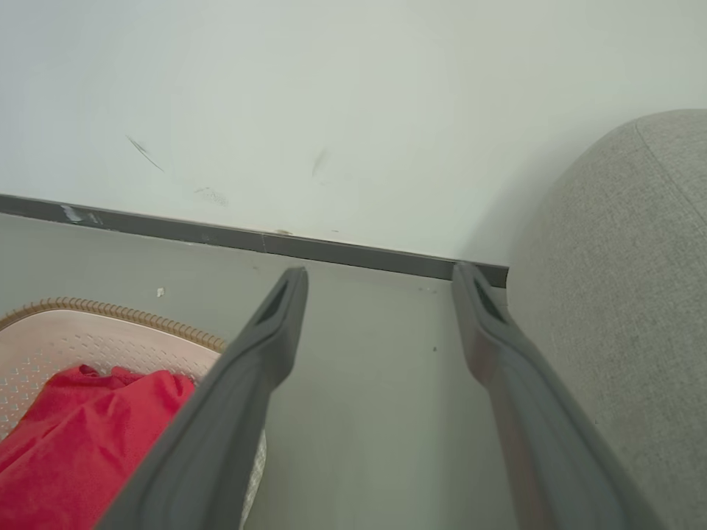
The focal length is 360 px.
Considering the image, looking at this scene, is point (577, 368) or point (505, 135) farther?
point (505, 135)

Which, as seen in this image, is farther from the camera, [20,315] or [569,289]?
[20,315]

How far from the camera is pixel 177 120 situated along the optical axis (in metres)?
0.464

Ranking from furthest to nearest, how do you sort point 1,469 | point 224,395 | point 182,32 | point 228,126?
point 228,126 > point 182,32 > point 1,469 > point 224,395

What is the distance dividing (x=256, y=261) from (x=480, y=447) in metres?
0.424

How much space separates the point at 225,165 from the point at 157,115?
0.332ft

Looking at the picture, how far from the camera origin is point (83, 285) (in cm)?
56.7

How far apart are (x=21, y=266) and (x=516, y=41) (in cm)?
77.1

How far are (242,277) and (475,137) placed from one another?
39.9 cm

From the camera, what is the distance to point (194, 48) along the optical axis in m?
0.390

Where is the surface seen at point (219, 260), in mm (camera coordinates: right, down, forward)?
(-223, -7, 609)

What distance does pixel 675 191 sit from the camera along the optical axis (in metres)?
0.212

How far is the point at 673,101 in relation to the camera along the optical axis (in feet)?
1.073

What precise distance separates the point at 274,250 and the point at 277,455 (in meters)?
0.315

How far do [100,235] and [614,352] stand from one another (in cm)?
74.7

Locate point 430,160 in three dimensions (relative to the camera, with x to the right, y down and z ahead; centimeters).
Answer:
(9.3, -12.5, 43.5)

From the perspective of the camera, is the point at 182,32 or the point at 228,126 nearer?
the point at 182,32

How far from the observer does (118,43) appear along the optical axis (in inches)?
15.85

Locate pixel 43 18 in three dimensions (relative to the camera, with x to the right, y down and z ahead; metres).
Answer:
(-0.352, -0.279, 0.394)

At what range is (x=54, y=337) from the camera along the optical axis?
1.244 ft

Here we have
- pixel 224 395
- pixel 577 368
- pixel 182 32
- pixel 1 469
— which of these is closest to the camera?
pixel 224 395

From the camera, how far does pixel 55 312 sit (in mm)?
361

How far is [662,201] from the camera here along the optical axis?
216 millimetres
